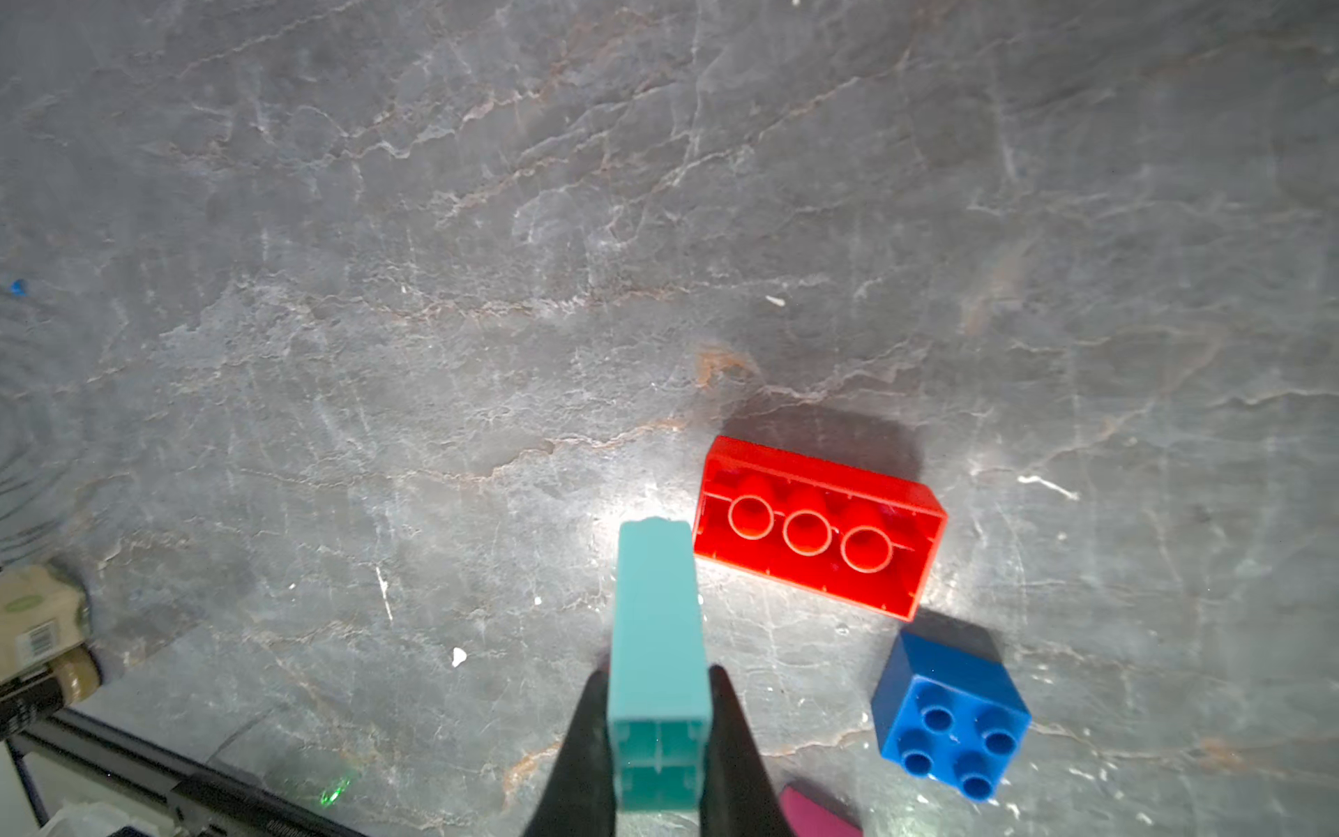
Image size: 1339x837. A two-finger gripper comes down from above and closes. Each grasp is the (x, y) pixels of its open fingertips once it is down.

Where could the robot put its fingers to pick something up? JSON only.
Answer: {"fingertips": [[850, 669], [1036, 734]]}

